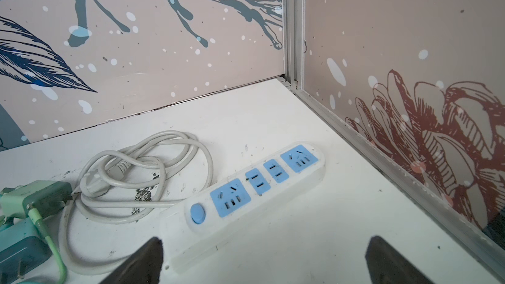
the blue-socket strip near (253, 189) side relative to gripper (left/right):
left
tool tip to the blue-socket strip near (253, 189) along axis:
4.2 inches
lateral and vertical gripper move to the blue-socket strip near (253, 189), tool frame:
left 0.5 inches / down 2.5 inches
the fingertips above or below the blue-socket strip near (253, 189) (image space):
below
